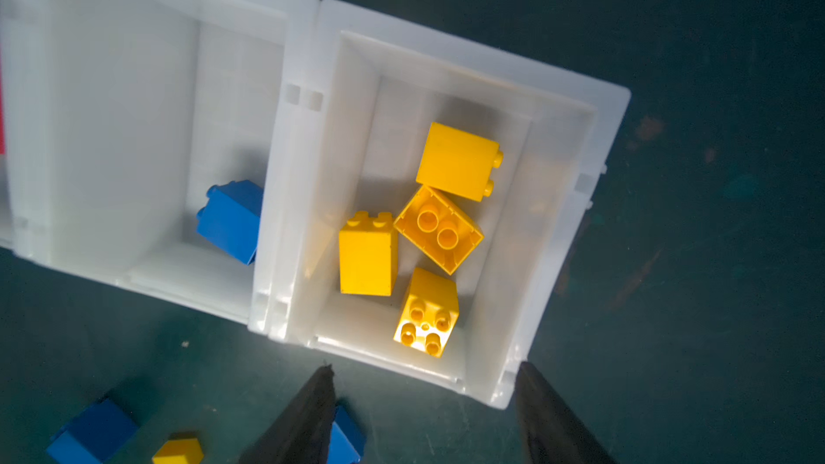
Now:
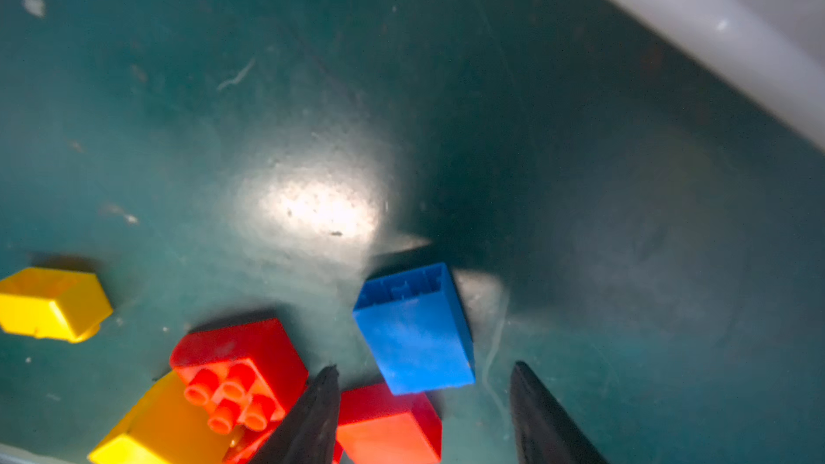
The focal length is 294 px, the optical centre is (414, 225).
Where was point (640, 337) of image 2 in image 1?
[431, 421]
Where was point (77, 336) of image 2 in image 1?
out of view
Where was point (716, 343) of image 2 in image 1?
[463, 418]
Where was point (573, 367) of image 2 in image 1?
[412, 441]
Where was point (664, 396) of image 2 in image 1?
[459, 448]
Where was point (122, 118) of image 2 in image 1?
[211, 374]
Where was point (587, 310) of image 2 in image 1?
[404, 414]
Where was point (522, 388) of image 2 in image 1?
on the gripper
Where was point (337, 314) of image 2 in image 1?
hidden
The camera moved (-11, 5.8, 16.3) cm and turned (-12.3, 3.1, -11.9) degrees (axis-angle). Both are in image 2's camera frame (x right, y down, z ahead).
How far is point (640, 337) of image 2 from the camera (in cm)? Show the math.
Match in image 1: (431, 421)
Lens distortion: small, but non-square pixels can throw off triangulation
Estimated depth: about 10.9 cm
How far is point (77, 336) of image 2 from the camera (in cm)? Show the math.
Match in image 1: out of view, so can't triangulate
Estimated depth: about 11.5 cm
